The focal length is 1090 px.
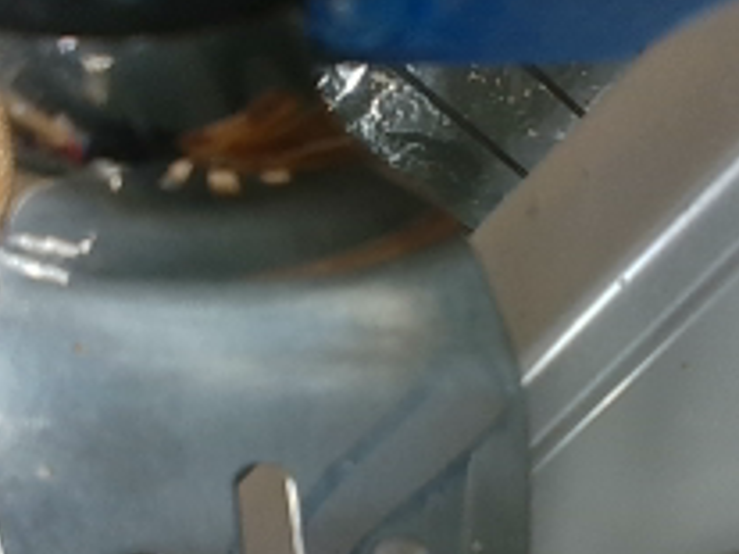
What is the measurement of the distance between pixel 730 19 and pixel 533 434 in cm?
5.3

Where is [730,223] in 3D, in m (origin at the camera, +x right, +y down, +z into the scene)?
(0.040, -0.006, 0.121)

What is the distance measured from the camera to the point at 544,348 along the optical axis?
0.416 ft

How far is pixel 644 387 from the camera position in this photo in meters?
0.129

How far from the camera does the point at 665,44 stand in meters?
0.130

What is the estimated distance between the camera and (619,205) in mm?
125

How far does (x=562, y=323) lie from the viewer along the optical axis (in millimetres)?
126

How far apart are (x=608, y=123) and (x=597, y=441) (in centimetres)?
3.8

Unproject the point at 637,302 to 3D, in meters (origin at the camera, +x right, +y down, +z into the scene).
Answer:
(0.031, 0.003, 0.124)

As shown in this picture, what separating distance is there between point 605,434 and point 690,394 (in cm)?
1.1

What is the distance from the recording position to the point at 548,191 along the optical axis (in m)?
0.134

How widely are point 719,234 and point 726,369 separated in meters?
0.018

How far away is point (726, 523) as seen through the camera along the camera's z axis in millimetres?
140

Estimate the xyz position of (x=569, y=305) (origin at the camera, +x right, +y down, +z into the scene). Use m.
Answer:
(0.023, 0.003, 0.126)

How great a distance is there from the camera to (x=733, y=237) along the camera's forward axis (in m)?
0.121

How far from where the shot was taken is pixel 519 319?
130 mm
